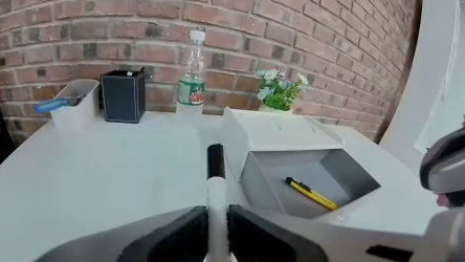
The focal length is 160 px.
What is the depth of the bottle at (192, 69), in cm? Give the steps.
Physical size ≈ 19.6 cm
Opposite edges: (189, 116), (195, 30)
Size in the image = √((195 − 189)² + (116 − 30)²) = 86 px
Depth = focal length × physical size / size in the image = 160 × 19.6 / 86 = 36.5 cm
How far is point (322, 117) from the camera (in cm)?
65.5
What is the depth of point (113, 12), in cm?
31.5
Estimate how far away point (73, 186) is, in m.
0.182
